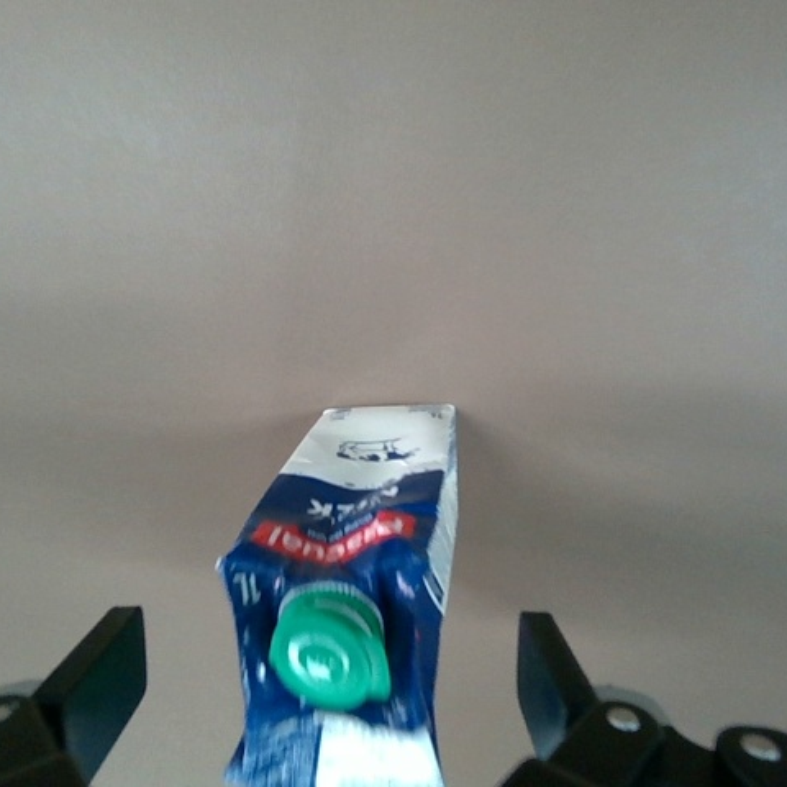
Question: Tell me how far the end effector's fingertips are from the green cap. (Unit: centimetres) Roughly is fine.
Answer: 1 cm.

